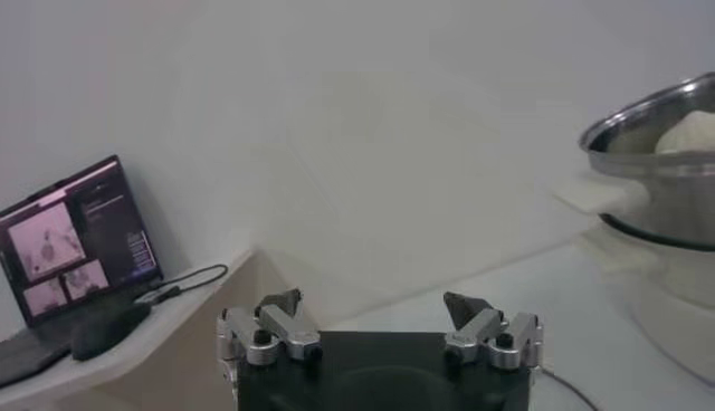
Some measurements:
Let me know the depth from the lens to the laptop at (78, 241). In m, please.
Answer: 0.725 m
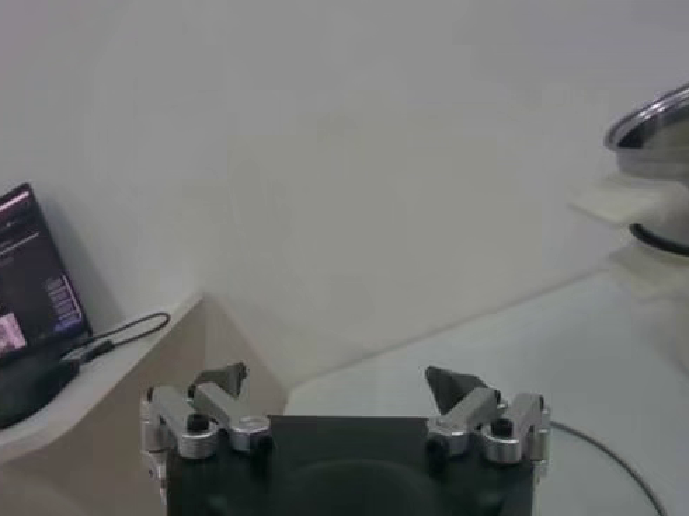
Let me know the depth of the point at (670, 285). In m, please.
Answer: 0.324 m
